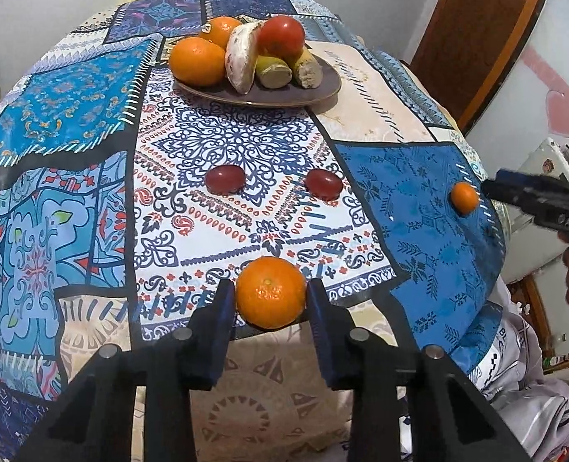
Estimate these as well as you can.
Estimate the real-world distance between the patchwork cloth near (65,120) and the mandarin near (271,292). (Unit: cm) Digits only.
28.2
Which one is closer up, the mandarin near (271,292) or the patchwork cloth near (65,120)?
mandarin
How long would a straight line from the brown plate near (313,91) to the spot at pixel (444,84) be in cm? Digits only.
199.8
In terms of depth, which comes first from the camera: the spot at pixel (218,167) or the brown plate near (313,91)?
spot at pixel (218,167)
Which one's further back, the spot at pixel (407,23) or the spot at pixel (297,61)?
spot at pixel (407,23)
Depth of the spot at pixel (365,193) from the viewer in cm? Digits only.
19.6
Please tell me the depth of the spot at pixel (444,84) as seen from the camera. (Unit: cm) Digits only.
146.8
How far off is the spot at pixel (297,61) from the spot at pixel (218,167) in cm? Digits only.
16.5
